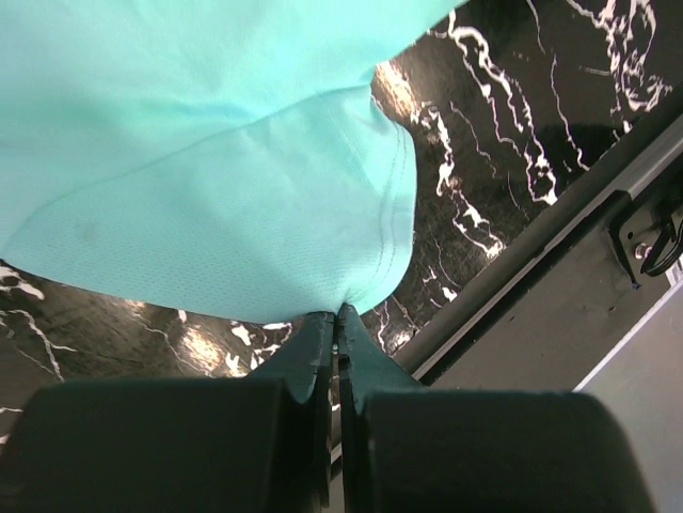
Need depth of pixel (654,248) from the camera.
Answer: Approximately 34.4 cm
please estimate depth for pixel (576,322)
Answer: Approximately 34.5 cm
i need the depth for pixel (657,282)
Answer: Approximately 37.0 cm
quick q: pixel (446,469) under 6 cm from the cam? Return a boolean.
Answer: True
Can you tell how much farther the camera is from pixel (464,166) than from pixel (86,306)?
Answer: Approximately 6.0 cm
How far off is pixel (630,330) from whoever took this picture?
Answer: Approximately 37.4 cm
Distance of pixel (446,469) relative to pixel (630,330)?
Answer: Approximately 42.4 cm
